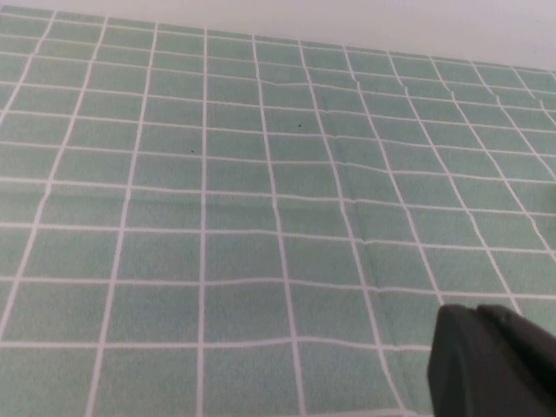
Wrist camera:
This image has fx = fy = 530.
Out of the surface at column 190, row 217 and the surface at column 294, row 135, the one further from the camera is the surface at column 294, row 135.
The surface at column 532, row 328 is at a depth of 10.1 cm.
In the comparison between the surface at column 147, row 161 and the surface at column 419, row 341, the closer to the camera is the surface at column 419, row 341.
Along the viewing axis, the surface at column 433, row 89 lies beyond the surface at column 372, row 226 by 16.3 cm.
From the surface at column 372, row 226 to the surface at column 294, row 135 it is 11.7 cm.
